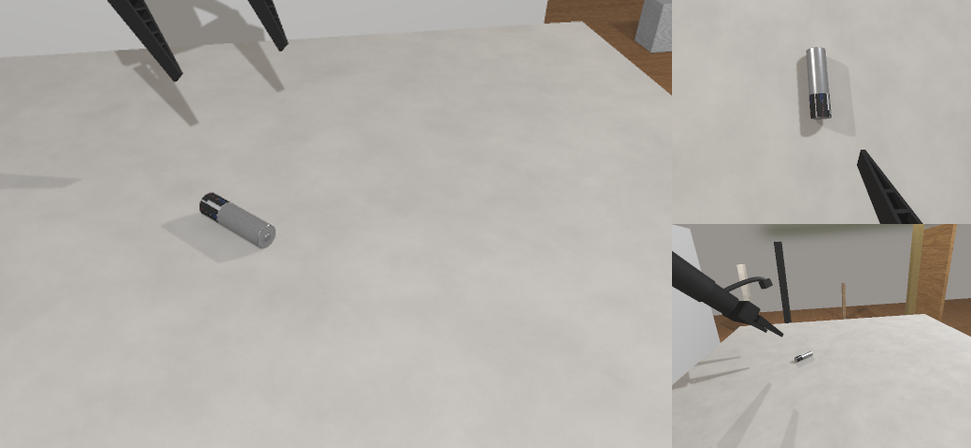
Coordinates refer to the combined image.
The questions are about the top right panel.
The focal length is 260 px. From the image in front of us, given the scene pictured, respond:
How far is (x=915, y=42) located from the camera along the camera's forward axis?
29.6cm

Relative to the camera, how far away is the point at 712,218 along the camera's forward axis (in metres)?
0.211

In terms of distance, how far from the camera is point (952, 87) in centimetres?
30.2

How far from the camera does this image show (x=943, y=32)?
1.014ft

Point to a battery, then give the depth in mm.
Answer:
[818, 84], 236 mm

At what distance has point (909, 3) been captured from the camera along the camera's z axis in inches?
11.86

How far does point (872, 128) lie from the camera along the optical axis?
0.267 meters

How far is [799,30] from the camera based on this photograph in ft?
0.838

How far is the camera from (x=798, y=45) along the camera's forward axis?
9.96 inches

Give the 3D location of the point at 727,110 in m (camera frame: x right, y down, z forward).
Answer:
(-0.085, -0.002, 0.224)
